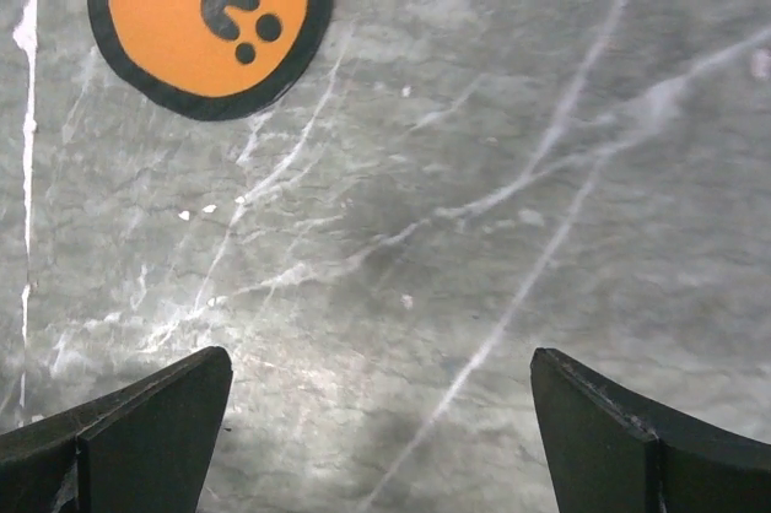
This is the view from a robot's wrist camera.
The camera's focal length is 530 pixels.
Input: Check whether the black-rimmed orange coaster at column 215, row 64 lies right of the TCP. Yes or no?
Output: no
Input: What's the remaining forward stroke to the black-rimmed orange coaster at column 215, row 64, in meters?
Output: 0.105 m
